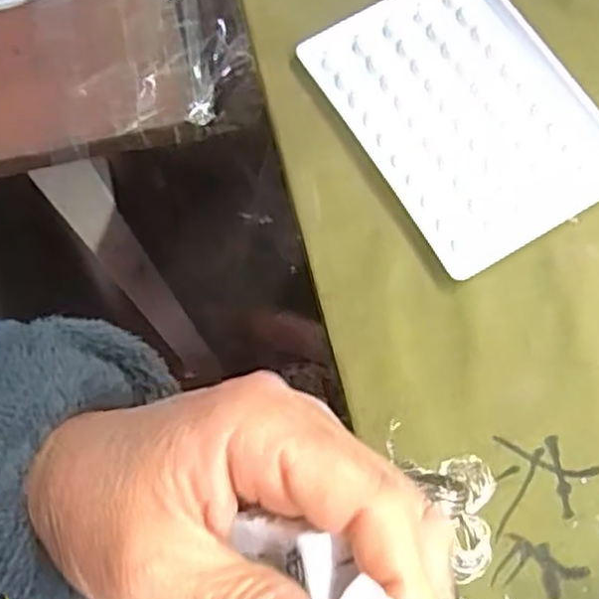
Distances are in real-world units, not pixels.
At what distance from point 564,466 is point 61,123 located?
29.3 cm

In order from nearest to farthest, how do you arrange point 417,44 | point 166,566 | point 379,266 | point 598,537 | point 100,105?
1. point 166,566
2. point 598,537
3. point 379,266
4. point 417,44
5. point 100,105

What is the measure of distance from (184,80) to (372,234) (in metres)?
0.152

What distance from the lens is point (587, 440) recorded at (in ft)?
0.901

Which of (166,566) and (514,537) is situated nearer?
(166,566)

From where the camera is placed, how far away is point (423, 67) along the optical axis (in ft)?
1.109

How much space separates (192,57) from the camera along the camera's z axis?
0.401 meters

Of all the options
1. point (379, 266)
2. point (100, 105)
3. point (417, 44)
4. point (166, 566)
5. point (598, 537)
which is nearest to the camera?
point (166, 566)

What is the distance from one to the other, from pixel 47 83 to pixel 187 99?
0.072m

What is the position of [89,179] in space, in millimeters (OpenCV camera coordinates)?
(-141, -81, 533)

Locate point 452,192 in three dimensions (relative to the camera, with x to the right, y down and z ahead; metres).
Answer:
(0.065, -0.045, 0.316)

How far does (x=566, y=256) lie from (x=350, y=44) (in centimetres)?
13.7

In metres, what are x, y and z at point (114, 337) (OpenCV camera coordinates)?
(-0.061, 0.013, 0.256)

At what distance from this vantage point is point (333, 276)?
31.0 cm

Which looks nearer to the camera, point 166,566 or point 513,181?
point 166,566

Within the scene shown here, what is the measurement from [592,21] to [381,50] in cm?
9.8

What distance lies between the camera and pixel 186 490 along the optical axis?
186 mm

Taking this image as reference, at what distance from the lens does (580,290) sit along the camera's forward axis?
29.2 centimetres

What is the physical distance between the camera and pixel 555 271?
29.6cm

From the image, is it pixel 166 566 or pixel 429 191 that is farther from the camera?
pixel 429 191

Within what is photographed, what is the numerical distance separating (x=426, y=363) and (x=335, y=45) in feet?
0.499

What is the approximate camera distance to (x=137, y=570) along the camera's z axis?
0.178 metres

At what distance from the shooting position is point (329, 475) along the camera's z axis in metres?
0.171
